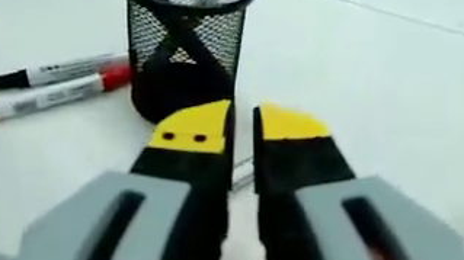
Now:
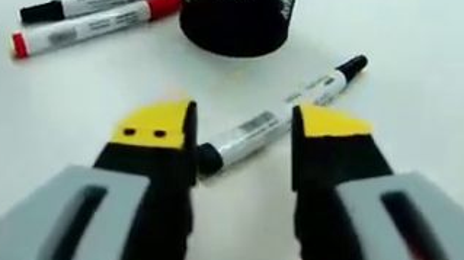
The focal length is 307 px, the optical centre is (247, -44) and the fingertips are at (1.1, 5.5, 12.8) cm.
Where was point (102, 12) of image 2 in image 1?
[63, 82]
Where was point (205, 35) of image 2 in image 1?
[153, 106]
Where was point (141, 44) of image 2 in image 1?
[95, 114]
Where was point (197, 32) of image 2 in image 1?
[145, 104]
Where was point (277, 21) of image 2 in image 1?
[223, 90]
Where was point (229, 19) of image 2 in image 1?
[179, 89]
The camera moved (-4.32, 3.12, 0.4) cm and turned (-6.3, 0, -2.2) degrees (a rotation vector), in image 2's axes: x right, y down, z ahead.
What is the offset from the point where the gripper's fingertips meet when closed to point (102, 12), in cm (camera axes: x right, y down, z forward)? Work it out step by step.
Match in image 1: (63, 82)
Lens distortion: too large to triangulate
Depth by eye ≈ 18.3 cm
Right of the camera ≈ -9.5 cm
Down from the camera ≈ 3.7 cm
Offset = (right, down, depth) - fingertips = (-9.5, 3.7, 18.3) - (1.1, 5.5, 12.8) = (-10.6, -1.8, 5.5) cm
Between the fingers? no
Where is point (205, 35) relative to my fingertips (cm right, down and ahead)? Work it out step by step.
Match in image 1: (153, 106)
Lens distortion: too large to triangulate
Depth by eye ≈ 18.9 cm
Right of the camera ≈ -2.7 cm
Down from the camera ≈ 5.0 cm
Offset = (right, down, depth) - fingertips = (-2.7, 5.0, 18.9) - (1.1, 5.5, 12.8) = (-3.8, -0.5, 6.1) cm
Between the fingers? no
